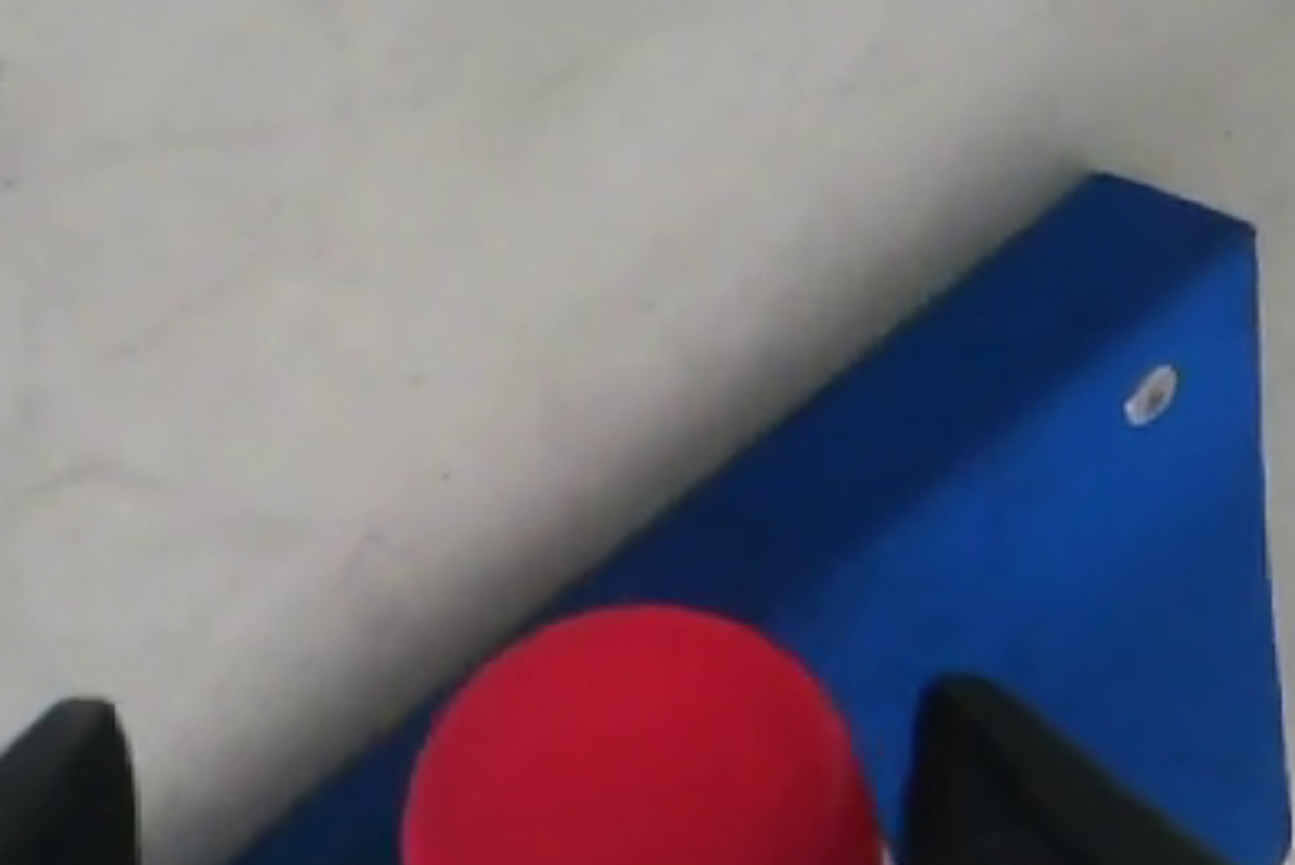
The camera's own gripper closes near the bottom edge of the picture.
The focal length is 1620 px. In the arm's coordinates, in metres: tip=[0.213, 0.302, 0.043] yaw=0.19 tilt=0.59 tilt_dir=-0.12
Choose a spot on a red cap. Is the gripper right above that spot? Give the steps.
Red cap: pixel (635, 853)
Going straight down, the gripper lands at: (550, 827)
Error right in the picture ≈ -0.004 m
Error up in the picture ≈ 0.012 m
Picture right, in the arm's axes = (cos(yaw), sin(yaw)) = (cos(0.19), sin(0.19)) = (0.982, 0.189)
Picture up, in the arm's axes = (-sin(yaw), cos(yaw)) = (-0.189, 0.982)
Move = error right × picture right + error up × picture up = -0.004 × (0.982, 0.189) + 0.012 × (-0.189, 0.982) = (-0.006, 0.011) m
Goal = tip + move = (0.213, 0.302) + (-0.006, 0.011) = (0.207, 0.313) m
Length of the move = √((-0.006)² + 0.011²) = 0.013 m
Lined up (within 0.02 m)? 0.013 < 0.02, so yes
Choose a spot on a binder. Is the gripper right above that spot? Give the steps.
Binder: pixel (1063, 508)
Going straight down, the gripper lands at: (550, 827)
Error right in the picture ≈ 0.086 m
Error up in the picture ≈ -0.017 m, ignoring height (the point only appears above the landing spot because of the viewpoint)
Picture right, in the arm's axes = (cos(yaw), sin(yaw)) = (cos(0.19), sin(0.19)) = (0.982, 0.189)
Picture up, in the arm's axes = (-sin(yaw), cos(yaw)) = (-0.189, 0.982)
Move = error right × picture right + error up × picture up = 0.086 × (0.982, 0.189) + (-0.017) × (-0.189, 0.982) = (0.088, 0.000) m
Goal = tip + move = (0.213, 0.302) + (0.088, 0.000) = (0.301, 0.302) m
Length of the move = √(0.088² + 0.000²) = 0.088 m
Lined up (within 0.02 m)? 0.088 ≥ 0.02, so no
